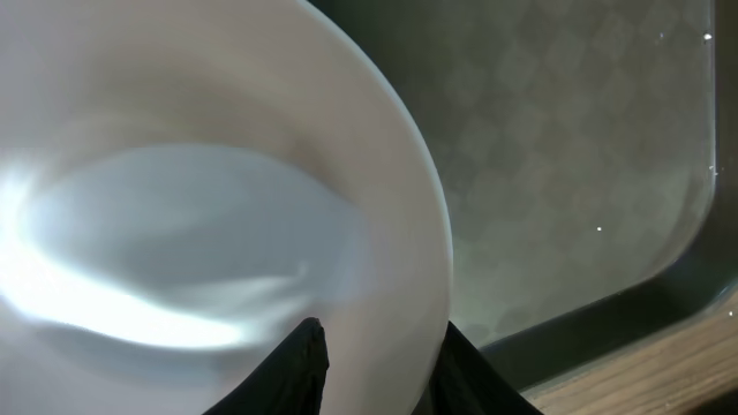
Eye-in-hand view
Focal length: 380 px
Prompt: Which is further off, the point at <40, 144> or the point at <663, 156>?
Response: the point at <663, 156>

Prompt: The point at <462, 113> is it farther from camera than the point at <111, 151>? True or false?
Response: true

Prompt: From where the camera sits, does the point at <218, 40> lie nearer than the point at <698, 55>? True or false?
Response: true

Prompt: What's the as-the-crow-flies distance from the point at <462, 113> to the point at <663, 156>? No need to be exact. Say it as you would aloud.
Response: eight centimetres

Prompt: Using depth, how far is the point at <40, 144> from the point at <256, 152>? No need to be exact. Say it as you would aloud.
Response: five centimetres

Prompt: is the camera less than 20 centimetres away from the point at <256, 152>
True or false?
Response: true

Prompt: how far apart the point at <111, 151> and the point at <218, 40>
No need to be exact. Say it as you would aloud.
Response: four centimetres

